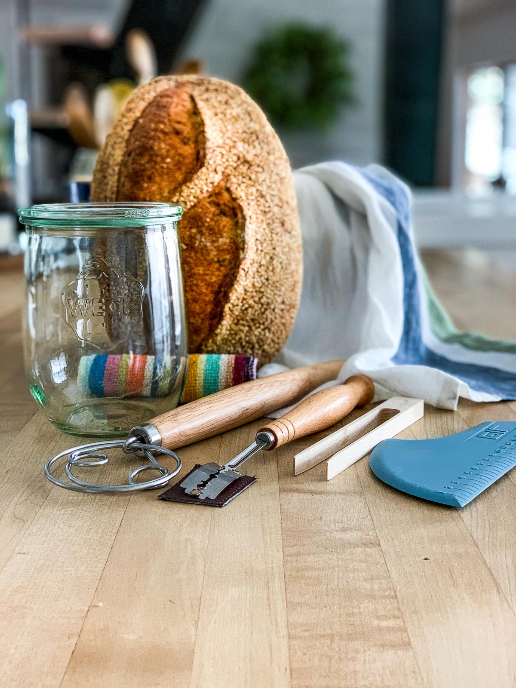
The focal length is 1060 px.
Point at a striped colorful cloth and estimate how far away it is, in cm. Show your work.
Position in the image: (161, 374)
Endpoints: (77, 377), (254, 371)
Span in the image = sqrt((254 - 77)**2 + (377 - 371)**2) = 177 px
Real span ~ 11.3 cm
Depth = focal length * real span / span in the image = 1060 * 11.3 / 177 = 67.7 cm
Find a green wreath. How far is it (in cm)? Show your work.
Position in the image: (301, 76)
Endpoints: (254, 49), (351, 102)
Span in the image = sqrt((351 - 254)**2 + (102 - 49)**2) = 111 px
Real span ~ 44.6 cm
Depth = focal length * real span / span in the image = 1060 * 44.6 / 111 = 425.9 cm
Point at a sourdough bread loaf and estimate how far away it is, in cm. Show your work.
Position in the image: (215, 204)
Endpoints: (160, 78), (275, 354)
Span in the image = sqrt((275 - 160)**2 + (354 - 78)**2) = 299 px
Real span ~ 22.0 cm
Depth = focal length * real span / span in the image = 1060 * 22.0 / 299 = 78.0 cm
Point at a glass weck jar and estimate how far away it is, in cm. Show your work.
Position in the image: (104, 314)
Endpoints: (99, 203), (106, 434)
Span in the image = sqrt((106 - 99)**2 + (434 - 203)**2) = 231 px
Real span ~ 14.5 cm
Depth = focal length * real span / span in the image = 1060 * 14.5 / 231 = 66.5 cm
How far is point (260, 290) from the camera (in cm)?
77.9
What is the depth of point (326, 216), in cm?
88.4
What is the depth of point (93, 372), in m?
0.666
